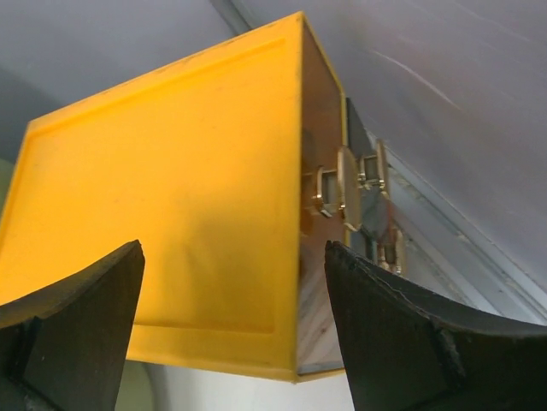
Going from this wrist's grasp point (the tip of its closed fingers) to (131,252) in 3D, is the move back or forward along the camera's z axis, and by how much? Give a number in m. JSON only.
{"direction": "back", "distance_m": 0.025}

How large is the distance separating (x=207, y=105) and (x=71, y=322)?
137 mm

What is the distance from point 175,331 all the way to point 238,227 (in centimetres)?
5.1

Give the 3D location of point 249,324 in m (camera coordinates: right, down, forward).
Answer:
(-0.009, 0.045, 0.139)

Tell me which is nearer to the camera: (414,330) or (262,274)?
(414,330)

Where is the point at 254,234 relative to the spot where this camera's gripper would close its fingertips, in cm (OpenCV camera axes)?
(0.9, -0.6, 0.3)

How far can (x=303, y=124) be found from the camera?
0.538 ft

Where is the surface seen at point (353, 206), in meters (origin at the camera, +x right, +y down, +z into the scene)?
(0.038, 0.001, 0.183)

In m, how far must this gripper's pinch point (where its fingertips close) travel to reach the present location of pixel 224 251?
0.009

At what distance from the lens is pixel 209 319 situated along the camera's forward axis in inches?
5.81

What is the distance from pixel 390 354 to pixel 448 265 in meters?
0.291

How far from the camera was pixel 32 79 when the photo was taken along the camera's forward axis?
0.443 metres

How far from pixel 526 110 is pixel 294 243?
0.105 meters

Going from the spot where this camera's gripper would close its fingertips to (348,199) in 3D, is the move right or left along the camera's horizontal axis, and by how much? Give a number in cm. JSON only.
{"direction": "right", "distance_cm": 5.1}

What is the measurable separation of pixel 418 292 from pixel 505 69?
0.100 meters

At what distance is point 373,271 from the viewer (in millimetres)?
109

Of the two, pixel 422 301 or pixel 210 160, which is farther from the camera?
pixel 210 160

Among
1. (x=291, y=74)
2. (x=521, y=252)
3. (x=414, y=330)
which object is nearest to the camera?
(x=414, y=330)

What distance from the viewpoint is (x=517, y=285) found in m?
0.325

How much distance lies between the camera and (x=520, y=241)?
286 millimetres

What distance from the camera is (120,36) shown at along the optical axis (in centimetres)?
46.6

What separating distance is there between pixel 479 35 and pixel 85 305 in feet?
0.517

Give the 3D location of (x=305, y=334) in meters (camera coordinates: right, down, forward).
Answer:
(0.012, 0.048, 0.138)

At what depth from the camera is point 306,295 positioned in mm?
144

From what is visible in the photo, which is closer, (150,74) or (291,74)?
(291,74)

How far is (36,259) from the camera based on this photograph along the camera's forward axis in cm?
21.5

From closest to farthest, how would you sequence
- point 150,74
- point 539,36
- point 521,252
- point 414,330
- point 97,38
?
1. point 414,330
2. point 539,36
3. point 150,74
4. point 521,252
5. point 97,38
